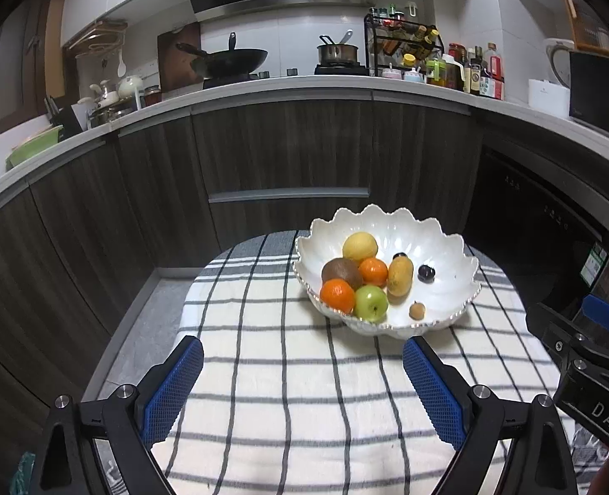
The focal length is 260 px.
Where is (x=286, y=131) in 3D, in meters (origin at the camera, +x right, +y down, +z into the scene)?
(-0.055, -0.374, 0.767)

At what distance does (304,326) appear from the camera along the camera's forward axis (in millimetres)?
343

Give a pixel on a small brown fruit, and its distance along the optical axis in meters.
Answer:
(417, 310), 0.323 meters

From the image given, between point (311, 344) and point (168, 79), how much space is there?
1.506m

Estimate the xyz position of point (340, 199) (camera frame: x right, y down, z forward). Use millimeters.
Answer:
(125, -171, 891)

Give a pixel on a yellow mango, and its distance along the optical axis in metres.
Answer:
(400, 277), 0.336 metres

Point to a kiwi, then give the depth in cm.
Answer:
[342,272], 35.0 cm

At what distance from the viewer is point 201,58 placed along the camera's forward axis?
2.407 ft

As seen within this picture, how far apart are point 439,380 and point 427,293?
329mm

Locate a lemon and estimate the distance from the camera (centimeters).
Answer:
(359, 246), 40.1 centimeters

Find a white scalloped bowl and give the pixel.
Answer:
[444, 313]

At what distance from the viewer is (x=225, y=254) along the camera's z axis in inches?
19.46

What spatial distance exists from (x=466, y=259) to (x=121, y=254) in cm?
113.1

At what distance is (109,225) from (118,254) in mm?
127

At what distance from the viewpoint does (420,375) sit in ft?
0.287

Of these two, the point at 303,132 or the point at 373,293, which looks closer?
the point at 373,293

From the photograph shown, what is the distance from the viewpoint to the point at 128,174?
839mm

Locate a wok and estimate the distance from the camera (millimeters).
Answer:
(227, 62), 765 millimeters

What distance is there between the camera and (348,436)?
21.0cm

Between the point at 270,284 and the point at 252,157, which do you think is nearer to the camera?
the point at 270,284

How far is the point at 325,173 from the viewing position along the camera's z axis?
0.843 m

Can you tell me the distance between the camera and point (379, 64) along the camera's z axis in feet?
2.857

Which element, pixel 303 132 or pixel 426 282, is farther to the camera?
pixel 303 132
